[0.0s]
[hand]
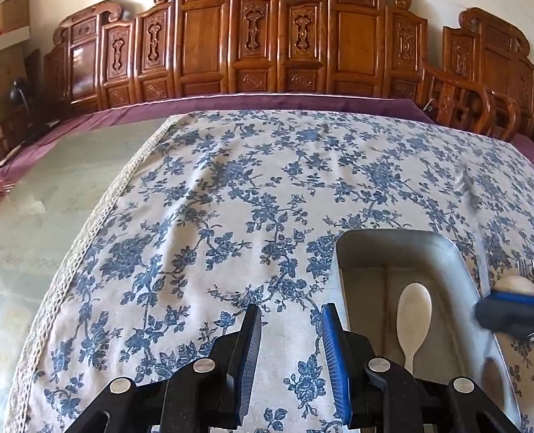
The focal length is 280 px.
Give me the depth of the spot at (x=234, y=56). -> 115.1 cm
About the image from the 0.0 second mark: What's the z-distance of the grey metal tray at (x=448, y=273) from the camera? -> 23.1 cm
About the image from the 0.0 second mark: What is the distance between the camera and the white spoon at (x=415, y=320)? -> 20.7 cm
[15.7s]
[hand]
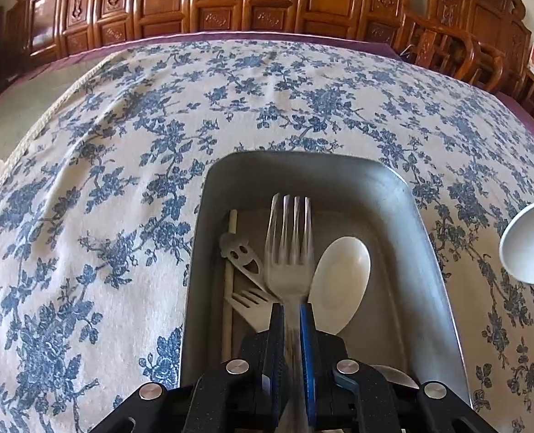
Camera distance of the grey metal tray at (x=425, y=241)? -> 13.6 cm
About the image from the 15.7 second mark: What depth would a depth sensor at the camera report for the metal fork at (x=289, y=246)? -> 15.3 cm
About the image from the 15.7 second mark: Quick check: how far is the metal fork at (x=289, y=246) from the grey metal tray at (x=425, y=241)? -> 7.6 cm
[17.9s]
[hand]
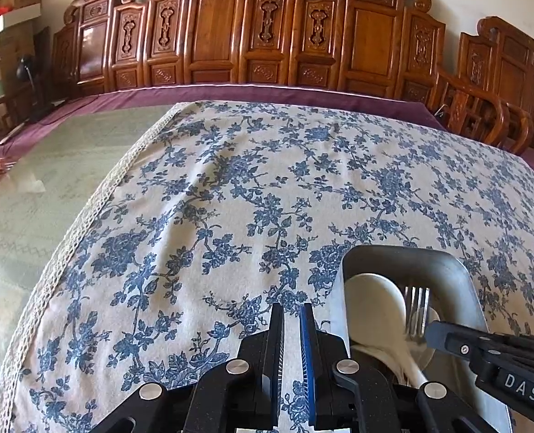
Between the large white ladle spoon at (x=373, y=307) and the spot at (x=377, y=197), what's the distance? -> 19.5 cm
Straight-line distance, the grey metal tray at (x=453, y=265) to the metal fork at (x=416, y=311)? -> 6.2 cm
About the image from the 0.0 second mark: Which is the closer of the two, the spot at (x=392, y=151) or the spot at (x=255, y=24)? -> The spot at (x=392, y=151)
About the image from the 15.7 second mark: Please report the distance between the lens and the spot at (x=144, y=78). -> 37.3 cm
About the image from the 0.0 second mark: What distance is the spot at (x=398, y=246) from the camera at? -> 25.3 cm
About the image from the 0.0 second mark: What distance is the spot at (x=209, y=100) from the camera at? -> 113.4 cm
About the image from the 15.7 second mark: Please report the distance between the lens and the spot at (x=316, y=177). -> 18.8 cm
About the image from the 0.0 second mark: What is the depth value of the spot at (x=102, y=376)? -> 18.8 cm
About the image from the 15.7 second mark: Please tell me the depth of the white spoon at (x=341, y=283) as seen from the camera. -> 15.0 cm
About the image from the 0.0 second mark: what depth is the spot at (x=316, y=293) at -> 25.6 cm
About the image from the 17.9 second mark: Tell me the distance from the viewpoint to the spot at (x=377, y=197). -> 35.9 cm
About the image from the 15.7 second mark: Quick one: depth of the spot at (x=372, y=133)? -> 29.5 cm
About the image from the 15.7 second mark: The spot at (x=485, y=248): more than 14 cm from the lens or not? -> Yes
